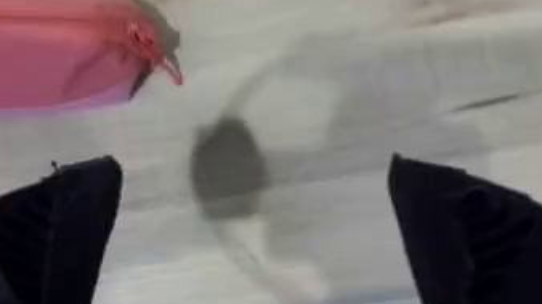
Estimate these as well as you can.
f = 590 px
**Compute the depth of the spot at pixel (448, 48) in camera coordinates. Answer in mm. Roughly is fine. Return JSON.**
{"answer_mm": 398}

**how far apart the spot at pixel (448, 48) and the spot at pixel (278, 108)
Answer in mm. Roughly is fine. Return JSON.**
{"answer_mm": 121}

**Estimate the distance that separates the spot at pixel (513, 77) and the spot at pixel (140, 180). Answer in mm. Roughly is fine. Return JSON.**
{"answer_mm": 263}

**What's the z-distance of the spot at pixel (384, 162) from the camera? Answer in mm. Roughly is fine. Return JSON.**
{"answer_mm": 403}

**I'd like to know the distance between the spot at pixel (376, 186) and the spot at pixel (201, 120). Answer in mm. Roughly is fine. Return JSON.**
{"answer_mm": 127}

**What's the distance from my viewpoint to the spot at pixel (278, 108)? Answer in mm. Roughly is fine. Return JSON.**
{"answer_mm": 400}

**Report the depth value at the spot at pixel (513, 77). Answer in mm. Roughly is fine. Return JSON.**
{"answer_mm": 400}

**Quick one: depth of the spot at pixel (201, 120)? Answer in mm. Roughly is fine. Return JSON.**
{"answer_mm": 400}

